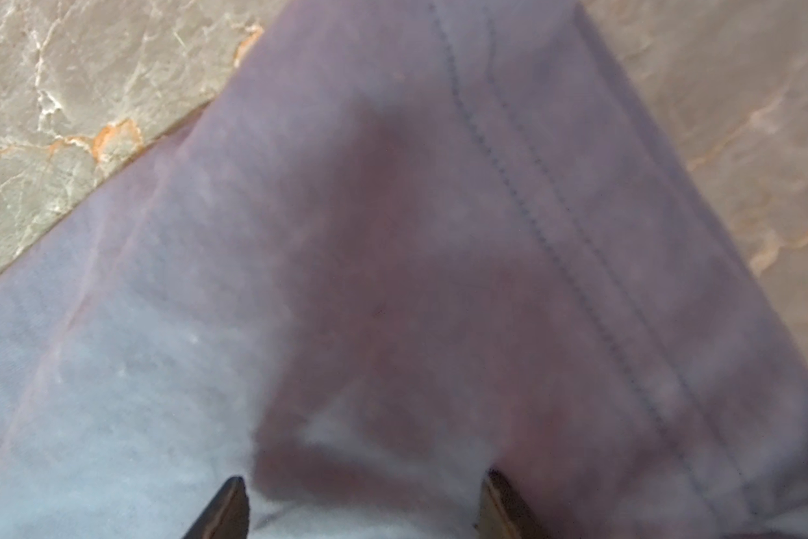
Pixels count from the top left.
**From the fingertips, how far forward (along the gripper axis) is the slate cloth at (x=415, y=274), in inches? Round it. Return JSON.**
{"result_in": 1}

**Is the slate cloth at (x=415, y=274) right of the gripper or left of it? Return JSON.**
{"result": "right"}

